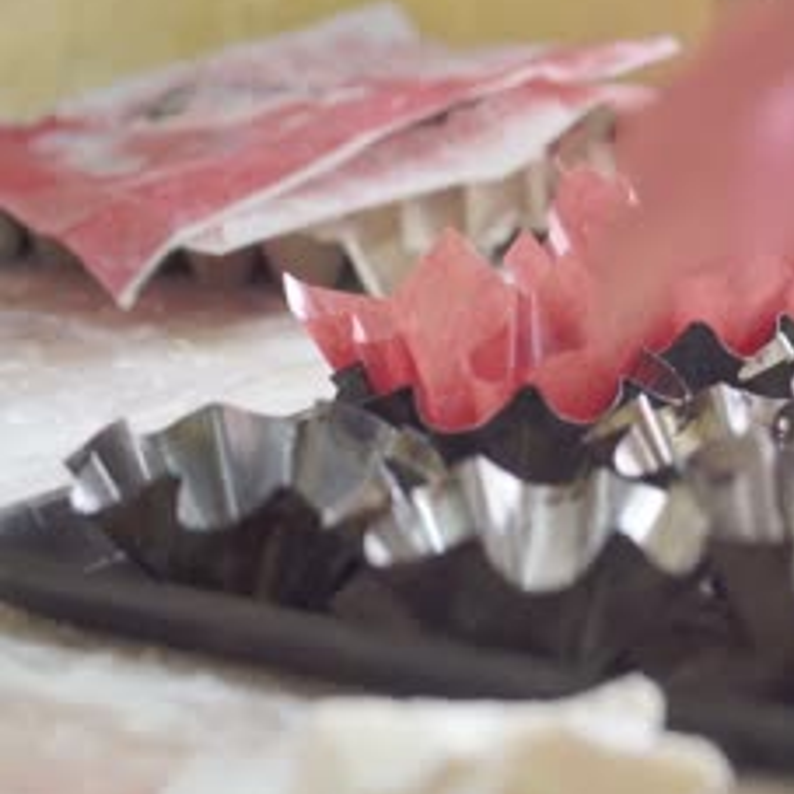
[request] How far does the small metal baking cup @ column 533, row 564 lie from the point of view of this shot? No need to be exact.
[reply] Approx. 92 centimetres.
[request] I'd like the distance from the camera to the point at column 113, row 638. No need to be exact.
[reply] Approx. 95 centimetres.
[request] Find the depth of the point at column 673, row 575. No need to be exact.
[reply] Approx. 90 centimetres.
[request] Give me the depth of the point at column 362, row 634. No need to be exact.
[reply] Approx. 91 centimetres.
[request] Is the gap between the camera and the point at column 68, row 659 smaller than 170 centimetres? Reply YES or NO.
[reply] YES.
